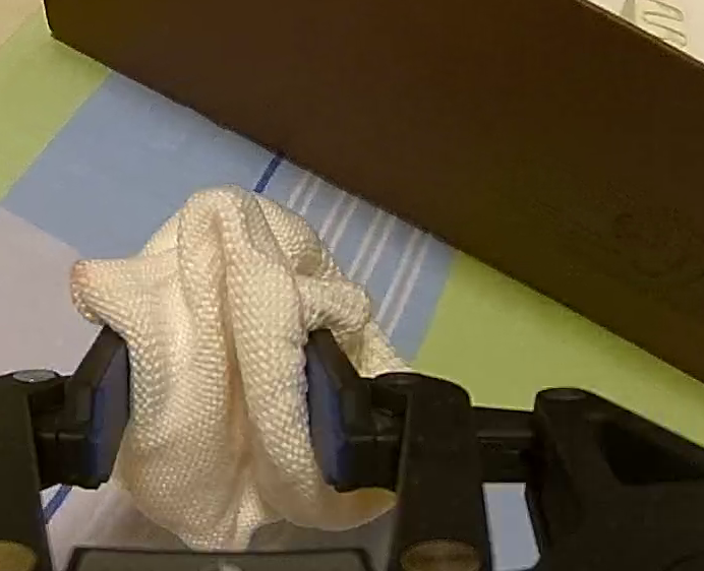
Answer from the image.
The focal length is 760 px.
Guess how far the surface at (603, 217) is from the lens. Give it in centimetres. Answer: 22 centimetres.
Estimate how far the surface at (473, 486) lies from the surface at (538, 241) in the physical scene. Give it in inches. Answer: 7 inches.
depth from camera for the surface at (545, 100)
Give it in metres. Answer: 0.19 metres.
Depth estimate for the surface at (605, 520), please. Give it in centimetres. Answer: 7 centimetres.
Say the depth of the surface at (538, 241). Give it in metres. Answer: 0.24 metres.
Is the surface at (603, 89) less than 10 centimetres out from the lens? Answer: No.
